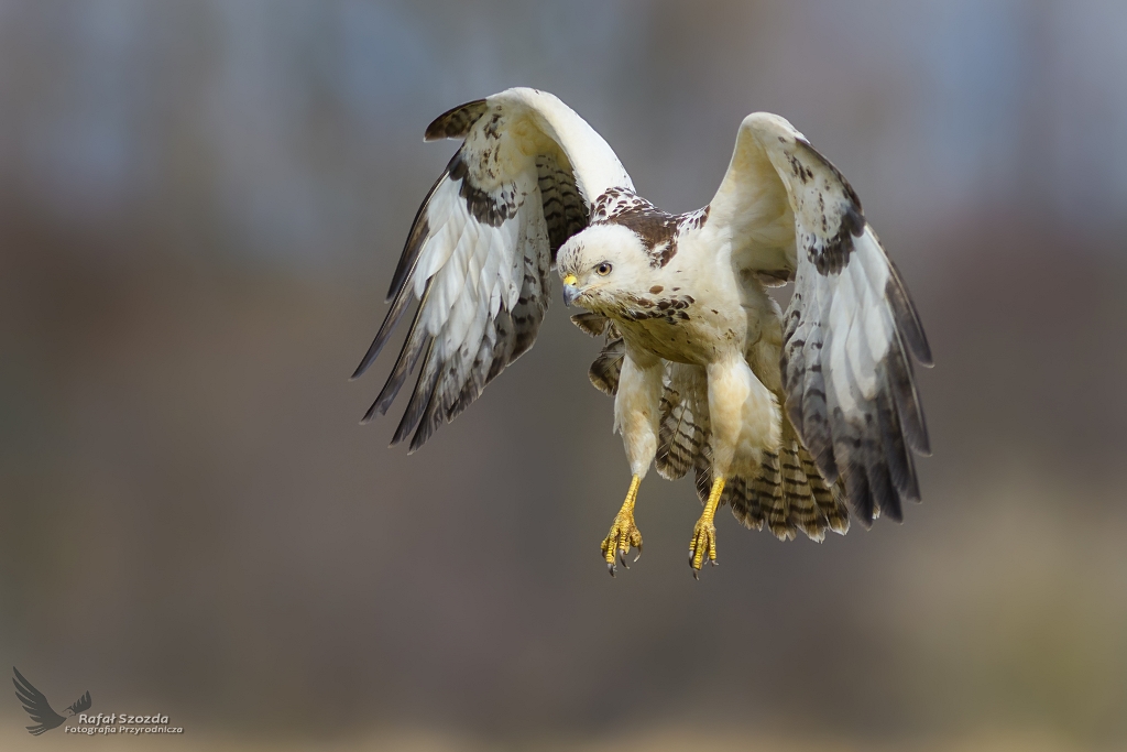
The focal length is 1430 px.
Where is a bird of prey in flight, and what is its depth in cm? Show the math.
Pixel: (674, 318)
Edges: (422, 205), (927, 431)
Size in pixels = sqrt((927 - 422)**2 + (431 - 205)**2) = 553 px
Real size ~ 47.0 cm
Depth = focal length * real size / size in pixels = 1430 * 47.0 / 553 = 121.5 cm
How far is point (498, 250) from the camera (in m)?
1.335
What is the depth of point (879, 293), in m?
1.084
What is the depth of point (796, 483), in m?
1.312
